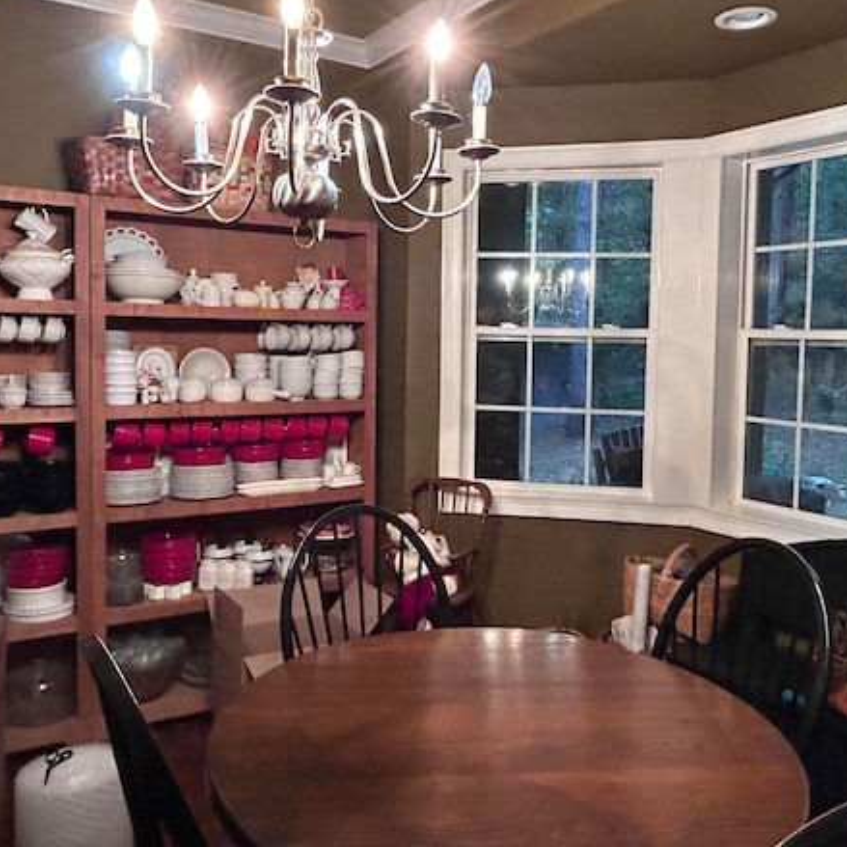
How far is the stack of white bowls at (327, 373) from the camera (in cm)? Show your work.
Edge pixels: (327, 353), (326, 400)
Physical size ≈ 18.1 cm
Size in the image = √((327 - 326)² + (400 - 353)²) = 47 px
Focal length ≈ 820 px
Distance from the camera = focal length × physical size / size in the image = 820 × 18.1 / 47 = 315.8 cm
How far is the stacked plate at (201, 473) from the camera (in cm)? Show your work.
Edge pixels: (168, 473), (234, 473)
Physical size ≈ 23.1 cm
Size in the image = 234 - 168 = 66 px
Distance from the camera = focal length × physical size / size in the image = 820 × 23.1 / 66 = 287.0 cm
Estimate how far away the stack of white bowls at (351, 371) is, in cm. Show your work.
Edge pixels: (353, 349), (350, 400)
Physical size ≈ 19.7 cm
Size in the image = √((353 - 350)² + (400 - 349)²) = 51 px
Distance from the camera = focal length × physical size / size in the image = 820 × 19.7 / 51 = 316.7 cm
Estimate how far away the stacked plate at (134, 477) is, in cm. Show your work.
Edge pixels: (105, 477), (162, 477)
Physical size ≈ 19.5 cm
Size in the image = 162 - 105 = 57 px
Distance from the camera = focal length × physical size / size in the image = 820 × 19.5 / 57 = 280.5 cm
